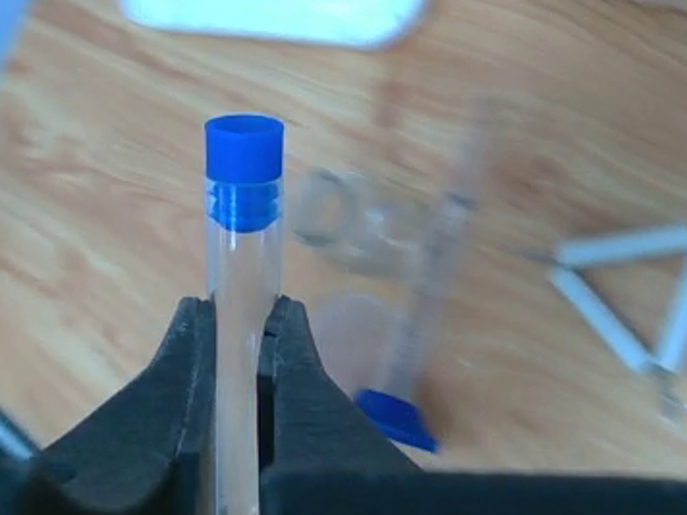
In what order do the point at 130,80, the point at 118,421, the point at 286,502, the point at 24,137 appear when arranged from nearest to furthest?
the point at 286,502 < the point at 118,421 < the point at 130,80 < the point at 24,137

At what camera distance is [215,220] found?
134 mm

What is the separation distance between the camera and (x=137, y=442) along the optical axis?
0.274 feet

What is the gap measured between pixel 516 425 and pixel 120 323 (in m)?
0.247

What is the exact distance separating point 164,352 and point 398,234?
319mm

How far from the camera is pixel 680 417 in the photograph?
13.87 inches

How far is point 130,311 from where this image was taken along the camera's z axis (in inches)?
19.70

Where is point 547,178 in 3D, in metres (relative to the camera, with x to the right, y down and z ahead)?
(0.094, -0.037, 0.395)

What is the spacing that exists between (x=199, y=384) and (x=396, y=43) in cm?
37.0

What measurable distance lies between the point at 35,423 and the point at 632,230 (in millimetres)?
374

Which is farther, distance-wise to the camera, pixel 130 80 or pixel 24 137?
pixel 24 137

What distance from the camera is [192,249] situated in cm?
48.6

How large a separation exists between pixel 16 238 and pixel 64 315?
7.8 cm

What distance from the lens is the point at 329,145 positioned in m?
0.453

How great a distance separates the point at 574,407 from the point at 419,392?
0.237ft

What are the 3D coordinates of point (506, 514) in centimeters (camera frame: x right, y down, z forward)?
(0.6, 1.0, 3.4)

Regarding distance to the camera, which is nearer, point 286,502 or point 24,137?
point 286,502

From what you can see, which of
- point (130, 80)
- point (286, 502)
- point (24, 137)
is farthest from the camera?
point (24, 137)

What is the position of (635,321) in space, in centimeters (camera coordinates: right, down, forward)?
(12.4, 2.7, 36.6)

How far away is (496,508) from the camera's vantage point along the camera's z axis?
0.110 ft

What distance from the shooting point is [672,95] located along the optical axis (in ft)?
1.227

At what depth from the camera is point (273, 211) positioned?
134mm
